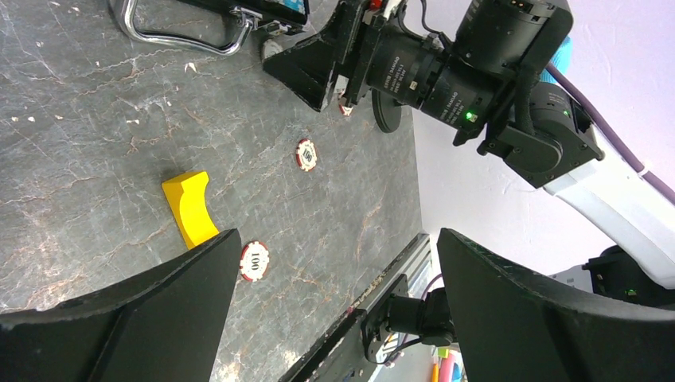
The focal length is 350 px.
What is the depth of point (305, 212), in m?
0.430
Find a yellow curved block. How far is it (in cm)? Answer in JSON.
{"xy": [184, 189], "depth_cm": 25.7}
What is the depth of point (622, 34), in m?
0.621
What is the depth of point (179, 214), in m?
0.269
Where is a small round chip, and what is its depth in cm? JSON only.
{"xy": [254, 263], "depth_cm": 34.6}
